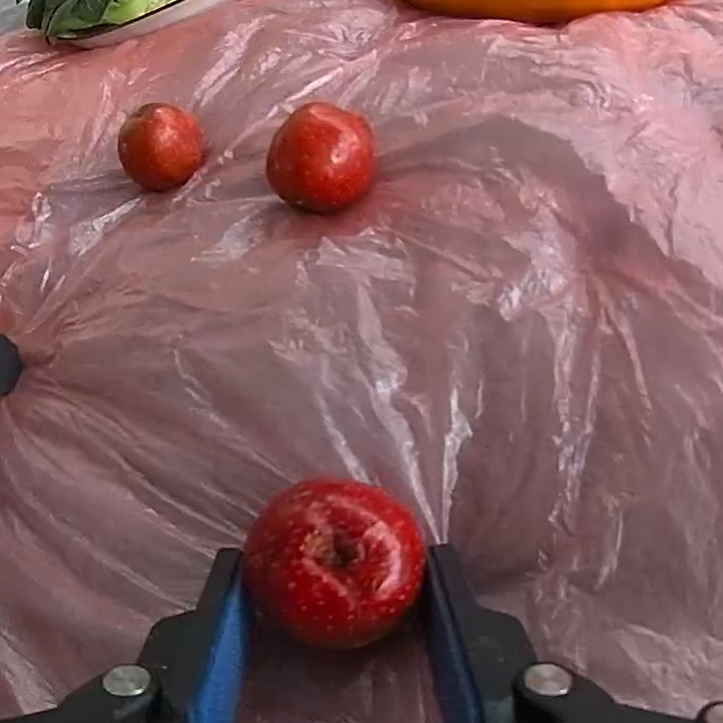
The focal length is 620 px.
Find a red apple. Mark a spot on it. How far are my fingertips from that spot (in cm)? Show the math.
Where the fingertips would meet: at (337, 575), depth: about 12.9 cm
Red apple: at (333, 557), depth: about 10.0 cm
Ahead = object depth - fingertip depth = 10.0 - 12.9 = -2.9 cm
Right of the fingertips: about -0.1 cm
Down from the fingertips: about -1.1 cm
Total distance = sqrt(ahead^2 + right^2 + down^2) = sqrt((-2.9)^2 + (-0.1)^2 + (-1.1)^2) = 3.1 cm
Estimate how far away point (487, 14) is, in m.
0.232
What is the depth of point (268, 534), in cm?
10.5
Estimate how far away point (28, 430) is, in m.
0.150
